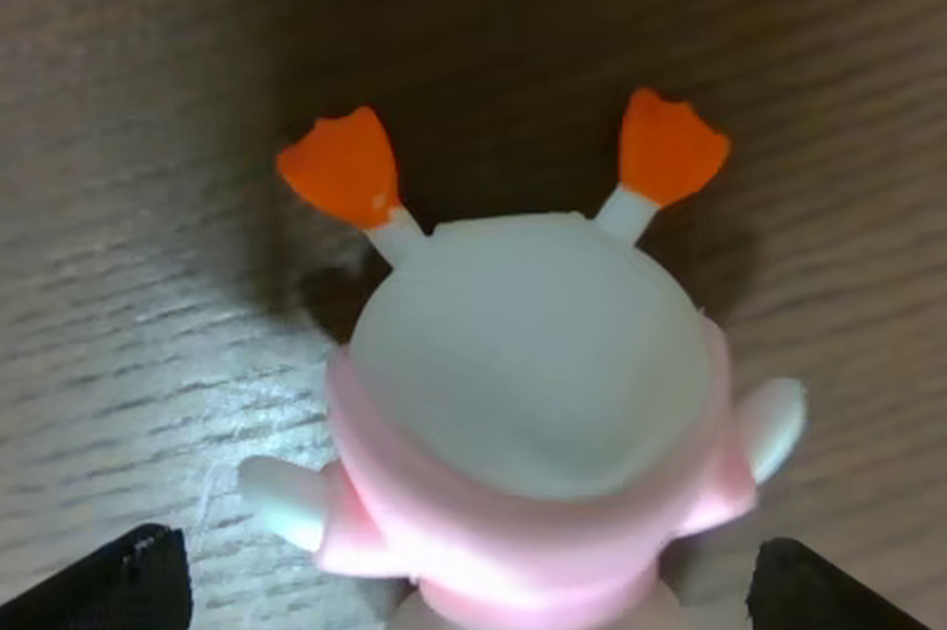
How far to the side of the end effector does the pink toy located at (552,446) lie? right: 1.0 cm
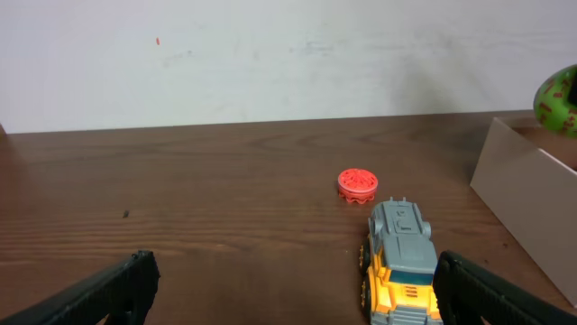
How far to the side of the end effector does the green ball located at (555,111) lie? right: 22.8 cm
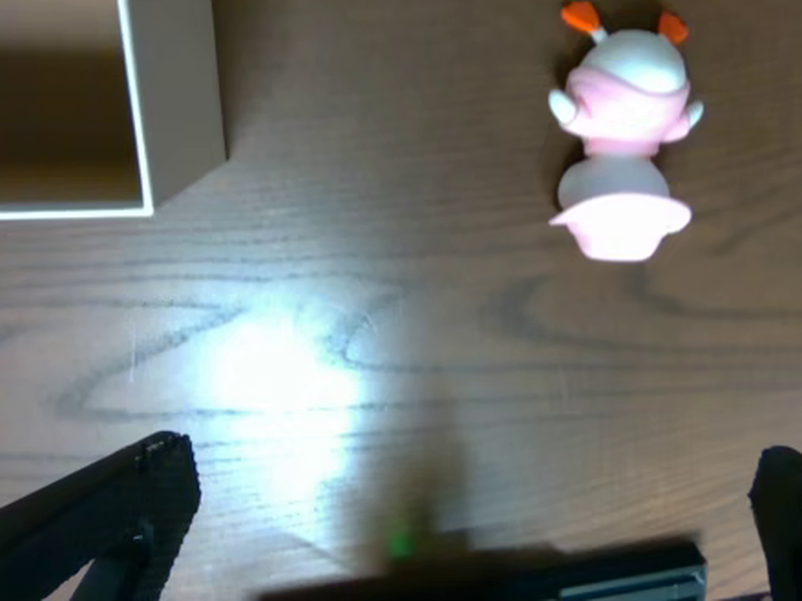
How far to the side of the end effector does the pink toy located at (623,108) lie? right: 6.7 cm
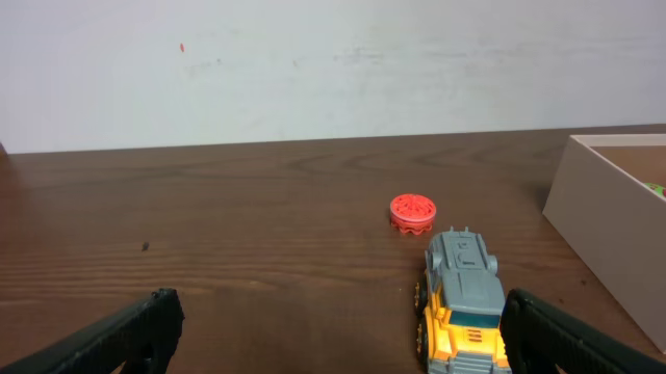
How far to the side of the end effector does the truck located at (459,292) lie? right: 8.3 cm
